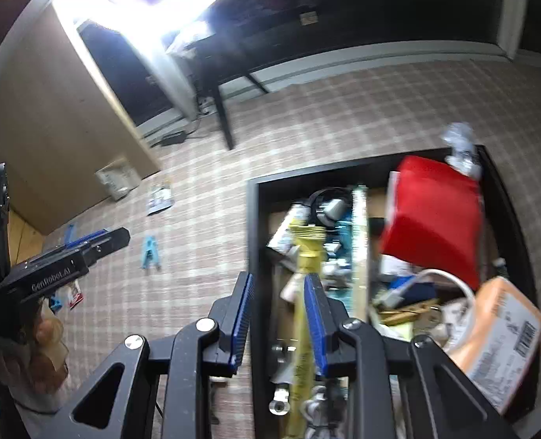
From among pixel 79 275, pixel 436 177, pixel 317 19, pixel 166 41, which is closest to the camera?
pixel 79 275

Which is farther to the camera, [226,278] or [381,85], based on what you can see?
[381,85]

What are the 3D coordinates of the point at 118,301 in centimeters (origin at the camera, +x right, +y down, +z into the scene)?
(-26.0, 14.0, 33.7)

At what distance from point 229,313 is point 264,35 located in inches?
19.12

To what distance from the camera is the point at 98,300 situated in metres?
0.352

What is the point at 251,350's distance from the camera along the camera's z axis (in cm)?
21.3

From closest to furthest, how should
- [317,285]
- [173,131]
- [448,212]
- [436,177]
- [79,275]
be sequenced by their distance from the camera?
[317,285] < [79,275] < [448,212] < [436,177] < [173,131]

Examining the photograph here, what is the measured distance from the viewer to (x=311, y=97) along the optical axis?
0.391m

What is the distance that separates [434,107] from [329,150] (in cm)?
21.3

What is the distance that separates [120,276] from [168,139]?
282mm

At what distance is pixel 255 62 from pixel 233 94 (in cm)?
8.4

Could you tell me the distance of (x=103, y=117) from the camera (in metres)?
0.317

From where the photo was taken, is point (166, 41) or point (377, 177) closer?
point (377, 177)

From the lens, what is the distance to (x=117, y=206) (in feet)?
1.417

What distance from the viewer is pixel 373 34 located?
0.370 metres

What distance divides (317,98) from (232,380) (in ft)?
1.481

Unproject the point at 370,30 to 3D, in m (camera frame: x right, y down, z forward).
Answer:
(0.207, -0.401, 0.363)

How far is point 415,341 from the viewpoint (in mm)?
61

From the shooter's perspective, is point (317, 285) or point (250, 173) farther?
point (250, 173)

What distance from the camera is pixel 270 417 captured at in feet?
0.621

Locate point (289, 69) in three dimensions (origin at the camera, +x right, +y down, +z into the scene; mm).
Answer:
(37, -305, 422)

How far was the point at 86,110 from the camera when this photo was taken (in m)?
0.297

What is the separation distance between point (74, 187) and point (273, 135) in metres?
0.457
